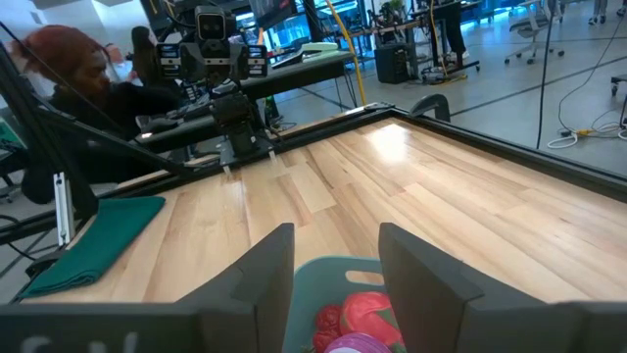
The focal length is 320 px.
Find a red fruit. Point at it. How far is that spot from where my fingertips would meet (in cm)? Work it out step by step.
Where the fingertips would meet: pixel (341, 232), depth ~ 10.9 cm
Red fruit: pixel (327, 318), depth ~ 26.9 cm
Ahead = object depth - fingertip depth = 26.9 - 10.9 = 16.0 cm
Right of the fingertips ~ 0.4 cm
Down from the fingertips ~ 10.0 cm
Straight-line distance = sqrt(ahead**2 + right**2 + down**2) = sqrt(16.0**2 + 0.4**2 + 10.0**2) = 18.9 cm
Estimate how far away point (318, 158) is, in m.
0.649
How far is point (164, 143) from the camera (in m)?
0.998
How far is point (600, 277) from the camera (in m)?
0.254
